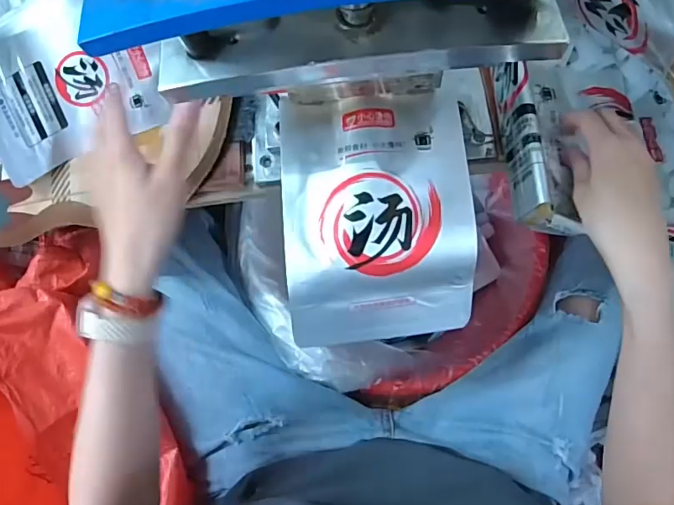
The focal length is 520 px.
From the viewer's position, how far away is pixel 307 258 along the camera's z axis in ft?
1.122

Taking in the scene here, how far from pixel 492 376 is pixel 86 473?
0.406 m

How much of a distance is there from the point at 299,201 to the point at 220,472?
314 mm

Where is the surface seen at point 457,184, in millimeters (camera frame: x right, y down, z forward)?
(83, -46, 345)

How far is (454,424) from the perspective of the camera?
0.511 meters

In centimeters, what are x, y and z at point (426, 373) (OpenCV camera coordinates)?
(10.0, 13.3, 55.3)

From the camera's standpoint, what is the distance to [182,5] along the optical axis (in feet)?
0.601

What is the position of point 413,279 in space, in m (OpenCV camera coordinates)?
(0.053, 0.019, 0.351)

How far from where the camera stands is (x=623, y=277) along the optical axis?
29.0cm

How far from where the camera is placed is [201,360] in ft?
1.664

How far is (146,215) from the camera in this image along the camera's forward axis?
12.56 inches

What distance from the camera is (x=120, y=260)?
0.322 meters

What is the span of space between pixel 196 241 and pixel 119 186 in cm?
27.4

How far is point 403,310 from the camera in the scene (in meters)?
0.361

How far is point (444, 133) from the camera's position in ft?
1.136
